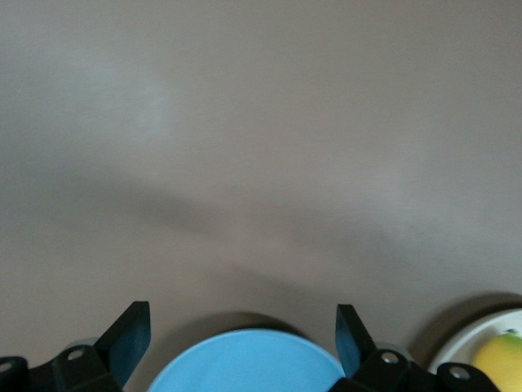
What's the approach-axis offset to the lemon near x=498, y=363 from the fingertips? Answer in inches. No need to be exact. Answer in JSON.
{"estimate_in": 4}

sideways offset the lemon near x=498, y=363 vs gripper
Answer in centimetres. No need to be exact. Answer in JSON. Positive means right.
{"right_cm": 22}

